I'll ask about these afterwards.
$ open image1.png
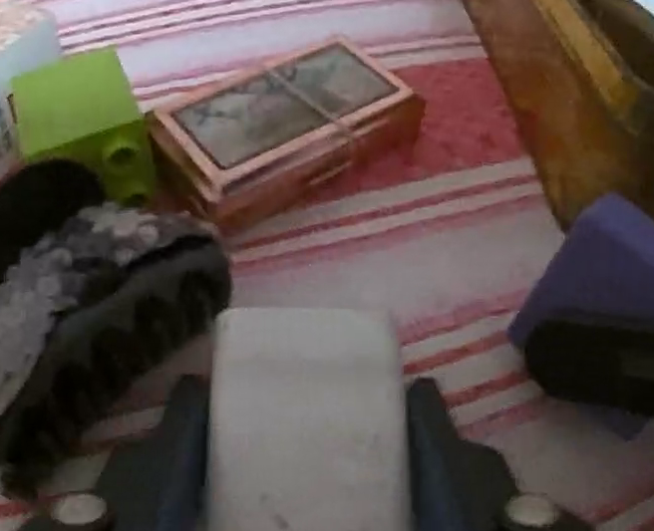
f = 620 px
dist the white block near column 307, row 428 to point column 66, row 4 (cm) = 22.3
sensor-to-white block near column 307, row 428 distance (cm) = 10.6
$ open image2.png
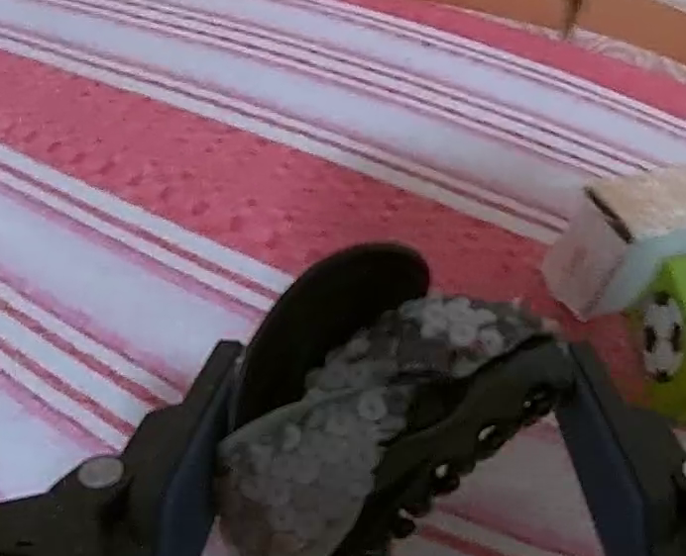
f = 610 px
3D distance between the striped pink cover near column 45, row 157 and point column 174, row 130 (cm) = 5.2
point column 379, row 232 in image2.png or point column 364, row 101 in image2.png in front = point column 379, row 232 in image2.png
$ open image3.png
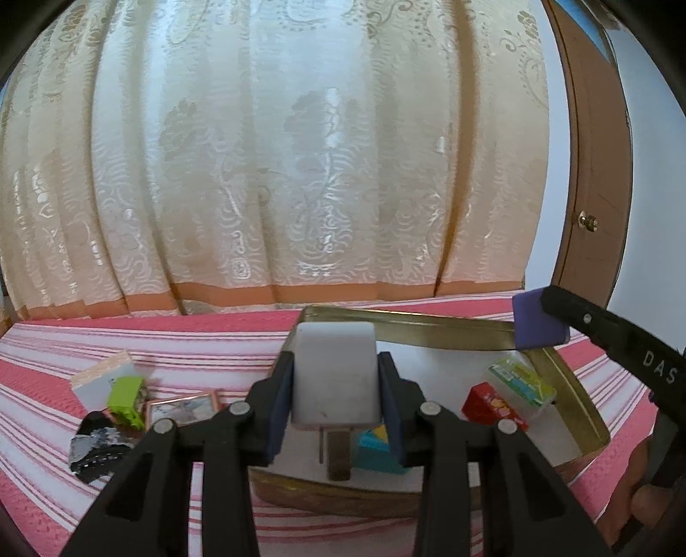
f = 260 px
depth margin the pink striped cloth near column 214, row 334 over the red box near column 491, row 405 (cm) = 14.1
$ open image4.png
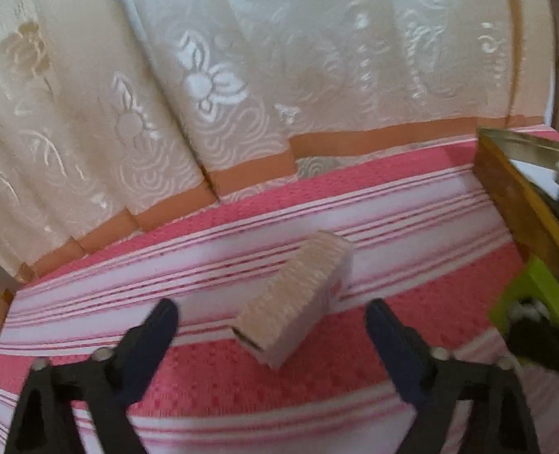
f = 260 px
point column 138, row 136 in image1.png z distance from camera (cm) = 14.3
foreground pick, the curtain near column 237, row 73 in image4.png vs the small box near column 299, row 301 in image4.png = small box
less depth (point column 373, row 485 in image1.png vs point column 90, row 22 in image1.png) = point column 373, row 485 in image1.png
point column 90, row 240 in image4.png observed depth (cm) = 25.0
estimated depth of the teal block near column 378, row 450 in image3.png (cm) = 14.5
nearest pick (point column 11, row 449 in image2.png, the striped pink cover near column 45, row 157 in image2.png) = point column 11, row 449 in image2.png
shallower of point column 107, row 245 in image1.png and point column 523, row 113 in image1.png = point column 107, row 245 in image1.png
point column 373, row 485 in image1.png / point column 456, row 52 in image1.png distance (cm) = 17.1
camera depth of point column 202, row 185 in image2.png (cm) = 20.3
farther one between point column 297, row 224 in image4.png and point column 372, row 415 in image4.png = point column 297, row 224 in image4.png
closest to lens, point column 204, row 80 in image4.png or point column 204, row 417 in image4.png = point column 204, row 417 in image4.png
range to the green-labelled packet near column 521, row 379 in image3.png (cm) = 19.9
